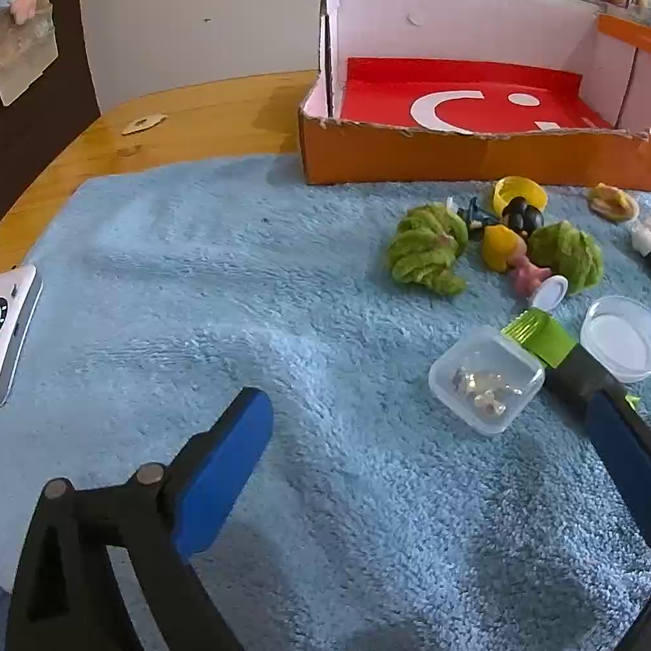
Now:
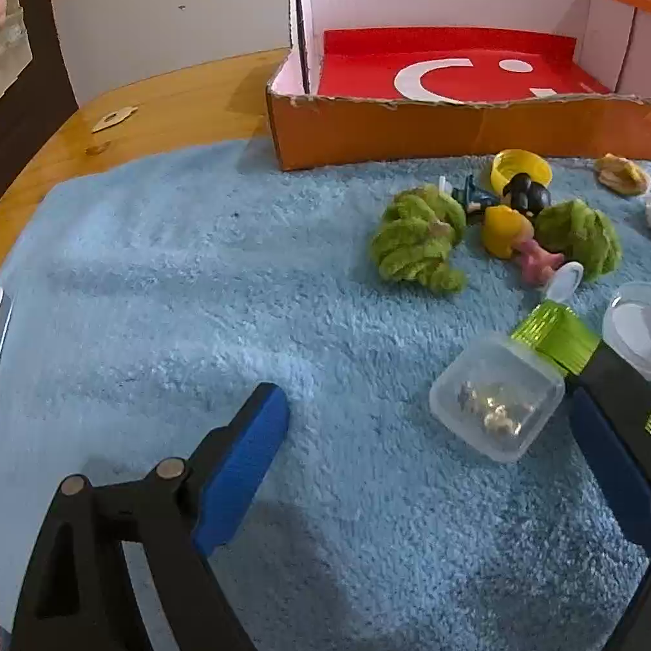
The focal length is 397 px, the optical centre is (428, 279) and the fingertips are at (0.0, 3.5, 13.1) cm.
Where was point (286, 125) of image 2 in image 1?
[314, 144]
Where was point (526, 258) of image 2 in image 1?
[517, 271]
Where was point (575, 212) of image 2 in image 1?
[562, 231]
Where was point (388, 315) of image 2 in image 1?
[397, 311]
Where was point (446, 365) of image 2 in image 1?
[443, 353]
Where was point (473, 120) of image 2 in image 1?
[479, 150]
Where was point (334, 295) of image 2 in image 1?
[352, 292]
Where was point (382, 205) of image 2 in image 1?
[397, 219]
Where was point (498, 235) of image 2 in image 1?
[495, 251]
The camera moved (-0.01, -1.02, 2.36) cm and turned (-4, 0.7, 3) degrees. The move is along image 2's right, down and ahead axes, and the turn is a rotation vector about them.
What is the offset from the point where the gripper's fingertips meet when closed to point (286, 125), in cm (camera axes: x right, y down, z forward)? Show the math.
Same point in image 1: (314, 144)
Lens distortion: too large to triangulate
Depth by eye ≈ 17.3 cm
Right of the camera ≈ -6.9 cm
Down from the camera ≈ -7.5 cm
Offset = (right, down, depth) - fingertips = (-6.9, -7.5, 17.3) - (0.0, 3.5, 13.1) = (-6.9, -11.0, 4.2) cm
Is that point where the fingertips would close? no
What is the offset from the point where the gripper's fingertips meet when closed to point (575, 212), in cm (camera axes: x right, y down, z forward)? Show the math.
Same point in image 1: (562, 231)
Lens distortion: too large to triangulate
Depth by eye ≈ 14.3 cm
Right of the camera ≈ 5.6 cm
Down from the camera ≈ -2.6 cm
Offset = (right, down, depth) - fingertips = (5.6, -2.6, 14.3) - (0.0, 3.5, 13.1) = (5.6, -6.1, 1.2) cm
Is that point where the fingertips would close? no
